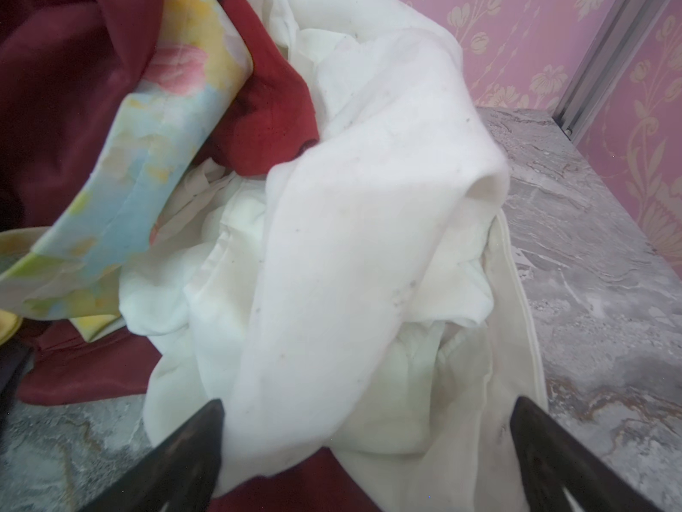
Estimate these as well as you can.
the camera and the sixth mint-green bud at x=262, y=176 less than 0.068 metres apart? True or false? sixth mint-green bud not visible
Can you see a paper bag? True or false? false
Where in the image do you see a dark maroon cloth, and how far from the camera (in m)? x=41, y=110, 0.12 metres
